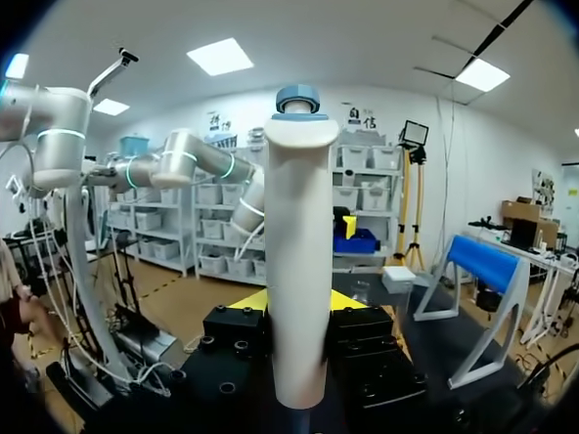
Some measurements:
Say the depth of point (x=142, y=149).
Somewhere near 8.9 ft.
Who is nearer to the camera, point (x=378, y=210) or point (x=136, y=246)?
The nearer one is point (x=378, y=210).
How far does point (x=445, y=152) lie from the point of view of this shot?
Point (x=445, y=152) sits about 7.0 ft away.
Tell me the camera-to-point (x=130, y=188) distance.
Its depth is about 2.0 ft.
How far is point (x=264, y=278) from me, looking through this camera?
It's about 7.5 ft away.
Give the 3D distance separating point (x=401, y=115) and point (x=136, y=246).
The distance is about 14.7 ft.
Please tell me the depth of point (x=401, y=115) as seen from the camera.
Close to 7.2 ft.
